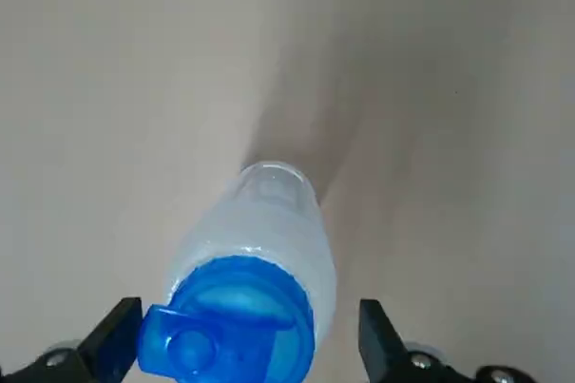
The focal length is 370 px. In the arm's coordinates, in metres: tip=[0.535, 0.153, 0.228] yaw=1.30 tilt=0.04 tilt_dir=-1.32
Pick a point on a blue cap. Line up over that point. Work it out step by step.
Blue cap: at (231, 336)
Spot straight below the gripper: (253, 304)
Offset right in the picture ≈ -0.006 m
Offset up in the picture ≈ -0.002 m
Picture right, in the arm's axes = (cos(yaw), sin(yaw)) = (cos(1.30), sin(1.30)) = (0.267, 0.964)
Picture up, in the arm's axes = (-sin(yaw), cos(yaw)) = (-0.964, 0.267)
Move = offset right × picture right + offset up × picture up = -0.006 × (0.267, 0.964) + (-0.002) × (-0.964, 0.267) = (0.000, -0.006) m
New position = tip + move = (0.535, 0.153) + (0.000, -0.006) = (0.535, 0.147) m
Length of the move = √(0.000² + (-0.006)²) = 0.006 m
Lined up already (within 0.02 m)? 0.006 < 0.02, so yes
